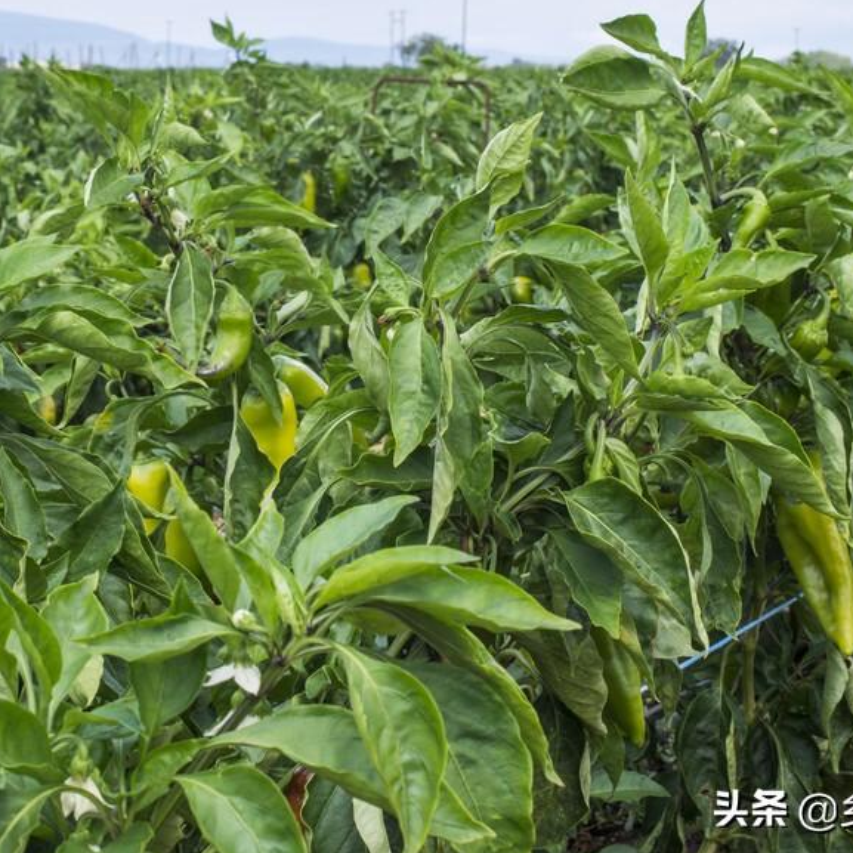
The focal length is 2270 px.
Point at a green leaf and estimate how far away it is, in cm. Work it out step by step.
Position in the image: (469, 599)
Edges: (367, 592), (577, 623)
Size in the image = √((577 - 367)² + (623 - 592)²) = 212 px
True size ≈ 8.3 cm
Distance from the camera = focal length · true size / size in the image = 2270 · 8.3 / 212 = 88.9 cm
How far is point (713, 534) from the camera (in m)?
1.30
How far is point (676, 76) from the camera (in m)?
1.46
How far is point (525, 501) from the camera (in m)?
1.23
